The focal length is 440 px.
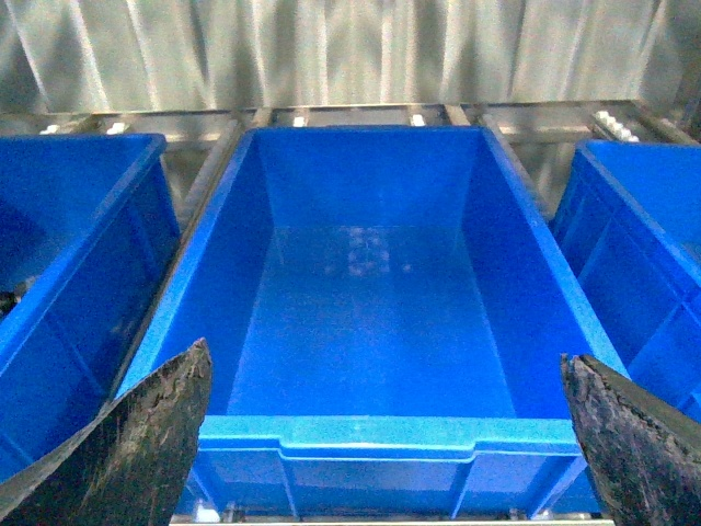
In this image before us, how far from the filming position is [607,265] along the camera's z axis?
1.671 ft

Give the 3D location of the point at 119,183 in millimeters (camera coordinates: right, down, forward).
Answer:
(-283, -103, 531)

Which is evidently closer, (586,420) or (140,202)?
(586,420)

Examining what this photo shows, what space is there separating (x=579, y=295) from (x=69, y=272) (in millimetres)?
467

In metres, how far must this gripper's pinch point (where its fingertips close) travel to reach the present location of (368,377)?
0.438

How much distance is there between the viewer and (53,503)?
5.9 cm

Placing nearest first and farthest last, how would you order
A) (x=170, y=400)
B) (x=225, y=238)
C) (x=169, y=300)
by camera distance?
(x=170, y=400) < (x=169, y=300) < (x=225, y=238)

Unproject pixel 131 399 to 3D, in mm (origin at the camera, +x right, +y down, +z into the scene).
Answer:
(-40, 24, 80)

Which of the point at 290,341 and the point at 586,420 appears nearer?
the point at 586,420

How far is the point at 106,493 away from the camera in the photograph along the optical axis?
0.067 m

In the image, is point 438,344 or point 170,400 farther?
point 438,344

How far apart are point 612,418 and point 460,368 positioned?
0.465m

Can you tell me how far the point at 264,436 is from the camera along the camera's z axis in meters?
0.276

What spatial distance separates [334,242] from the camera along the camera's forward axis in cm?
74.0

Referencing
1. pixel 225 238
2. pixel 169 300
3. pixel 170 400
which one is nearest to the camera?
pixel 170 400

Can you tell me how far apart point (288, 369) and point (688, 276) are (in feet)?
1.385

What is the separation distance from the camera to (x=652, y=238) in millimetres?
431

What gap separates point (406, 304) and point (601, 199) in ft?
0.917

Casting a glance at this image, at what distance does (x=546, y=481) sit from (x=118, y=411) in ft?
1.142

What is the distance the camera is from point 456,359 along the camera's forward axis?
1.772 feet

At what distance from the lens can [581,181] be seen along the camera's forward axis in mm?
579

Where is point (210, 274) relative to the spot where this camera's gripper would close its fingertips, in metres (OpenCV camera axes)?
(-0.156, -0.015, 0.361)

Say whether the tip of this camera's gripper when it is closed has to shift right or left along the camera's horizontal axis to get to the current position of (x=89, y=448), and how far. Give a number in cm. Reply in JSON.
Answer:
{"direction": "left", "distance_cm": 4.9}

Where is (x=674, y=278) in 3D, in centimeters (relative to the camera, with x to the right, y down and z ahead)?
(30.1, 1.0, 40.2)

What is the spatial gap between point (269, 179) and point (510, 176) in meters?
0.381

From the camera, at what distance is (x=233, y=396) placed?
1.650 ft

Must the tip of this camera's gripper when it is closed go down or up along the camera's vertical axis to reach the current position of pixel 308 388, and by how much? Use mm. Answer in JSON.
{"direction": "down", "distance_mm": 119}
